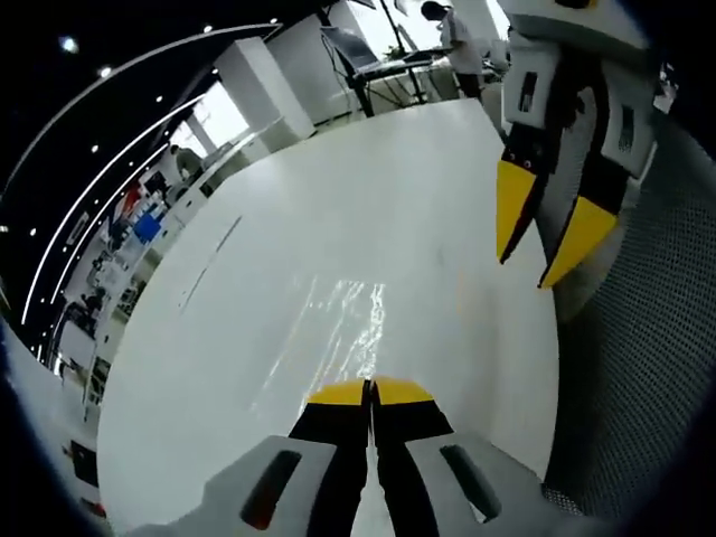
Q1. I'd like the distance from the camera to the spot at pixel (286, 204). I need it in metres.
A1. ~0.450 metres

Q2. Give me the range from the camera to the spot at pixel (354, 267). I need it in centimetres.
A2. ~26.1 centimetres

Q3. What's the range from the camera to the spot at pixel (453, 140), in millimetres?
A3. ~370 millimetres

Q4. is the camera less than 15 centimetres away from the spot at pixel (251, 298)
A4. no

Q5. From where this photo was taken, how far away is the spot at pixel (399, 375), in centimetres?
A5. ~17.0 centimetres

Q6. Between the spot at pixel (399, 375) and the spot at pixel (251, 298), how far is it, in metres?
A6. ~0.232 metres

